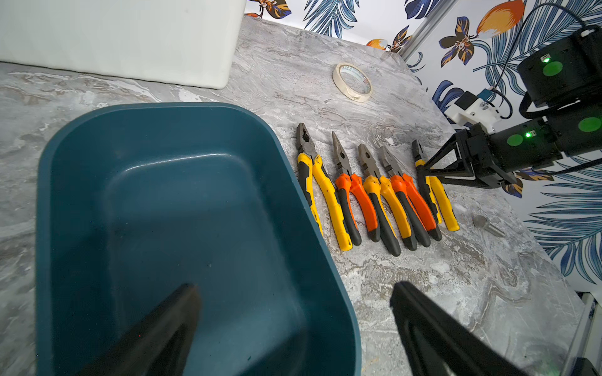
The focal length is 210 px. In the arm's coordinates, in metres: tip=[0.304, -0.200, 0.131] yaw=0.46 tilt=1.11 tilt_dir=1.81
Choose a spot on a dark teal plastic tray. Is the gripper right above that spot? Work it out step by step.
Dark teal plastic tray: at (172, 201)
Going straight down, the gripper lands at: (243, 312)
Gap right in the picture ≈ -0.080 m
Gap up in the picture ≈ 0.083 m
Picture right, in the arm's axes = (cos(yaw), sin(yaw)) = (cos(0.46), sin(0.46)) = (0.896, 0.444)
Picture up, in the arm's axes = (-sin(yaw), cos(yaw)) = (-0.444, 0.896)
Move = gap right × picture right + gap up × picture up = -0.080 × (0.896, 0.444) + 0.083 × (-0.444, 0.896) = (-0.109, 0.039) m
Target = tip + move = (0.304, -0.200) + (-0.109, 0.039) = (0.195, -0.161) m
Distance to move = √((-0.109)² + 0.039²) = 0.116 m
Lined up (within 0.02 m)? 0.116 ≥ 0.02, so no
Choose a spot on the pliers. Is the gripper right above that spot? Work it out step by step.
Pliers: at (348, 182)
Going straight down, the gripper lands at: (243, 312)
Gap right in the picture ≈ 0.119 m
Gap up in the picture ≈ 0.145 m
Picture right, in the arm's axes = (cos(yaw), sin(yaw)) = (cos(0.46), sin(0.46)) = (0.896, 0.444)
Picture up, in the arm's axes = (-sin(yaw), cos(yaw)) = (-0.444, 0.896)
Move = gap right × picture right + gap up × picture up = 0.119 × (0.896, 0.444) + 0.145 × (-0.444, 0.896) = (0.042, 0.183) m
Target = tip + move = (0.304, -0.200) + (0.042, 0.183) = (0.346, -0.017) m
Distance to move = √(0.042² + 0.183²) = 0.188 m
Lined up (within 0.02 m)? 0.188 ≥ 0.02, so no
